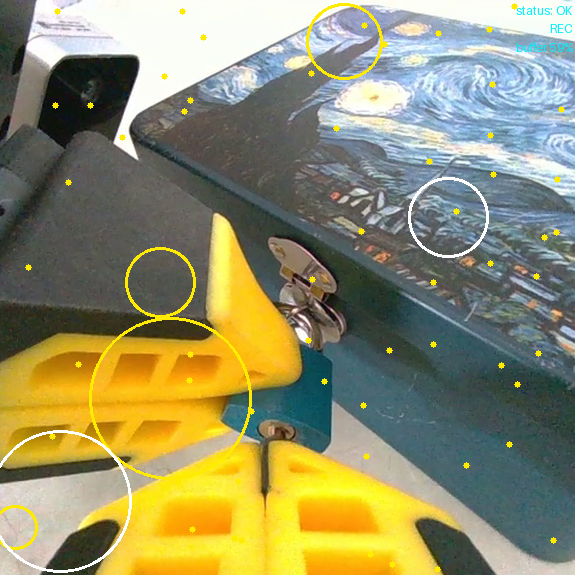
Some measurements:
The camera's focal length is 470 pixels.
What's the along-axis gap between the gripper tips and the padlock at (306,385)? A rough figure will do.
20 mm

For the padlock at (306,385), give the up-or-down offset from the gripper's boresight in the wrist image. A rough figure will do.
up: 5 mm

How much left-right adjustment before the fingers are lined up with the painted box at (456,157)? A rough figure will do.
right: 50 mm

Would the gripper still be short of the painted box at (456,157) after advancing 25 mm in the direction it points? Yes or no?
yes

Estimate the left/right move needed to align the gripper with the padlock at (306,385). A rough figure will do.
right: 9 mm

